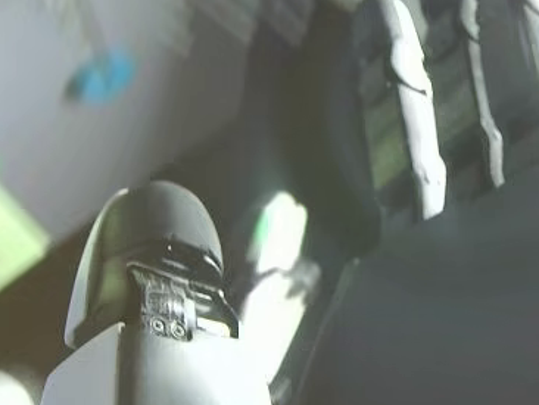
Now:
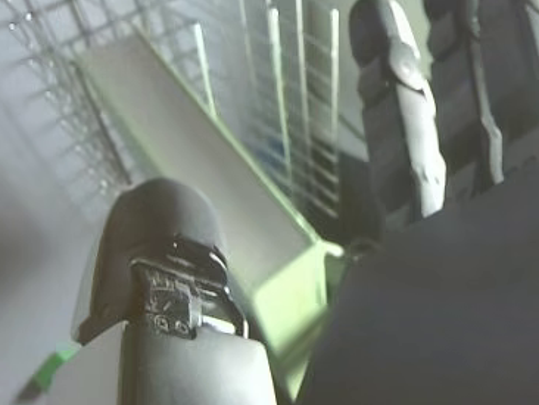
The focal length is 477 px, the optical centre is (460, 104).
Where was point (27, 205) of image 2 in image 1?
out of view
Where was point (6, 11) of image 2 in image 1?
out of view
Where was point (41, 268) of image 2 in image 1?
out of view
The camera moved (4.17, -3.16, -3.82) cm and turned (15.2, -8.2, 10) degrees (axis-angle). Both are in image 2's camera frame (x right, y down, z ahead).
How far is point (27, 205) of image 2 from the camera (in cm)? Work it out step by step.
Match in image 1: out of view, so can't triangulate
Depth by eye ≈ 32.4 cm
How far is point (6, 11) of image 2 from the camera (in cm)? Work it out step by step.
Match in image 1: out of view, so can't triangulate
Depth by eye ≈ 26.1 cm
